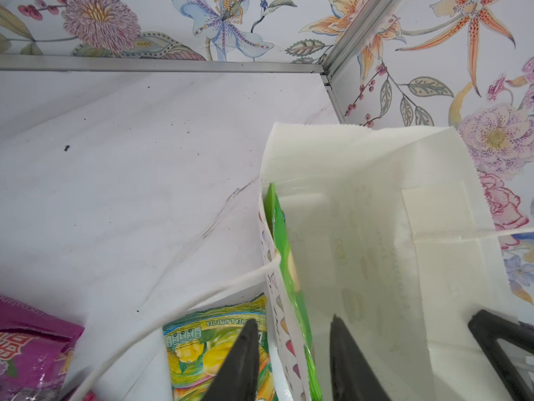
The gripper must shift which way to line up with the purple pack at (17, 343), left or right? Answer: left
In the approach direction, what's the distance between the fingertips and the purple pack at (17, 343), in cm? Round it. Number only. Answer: 7
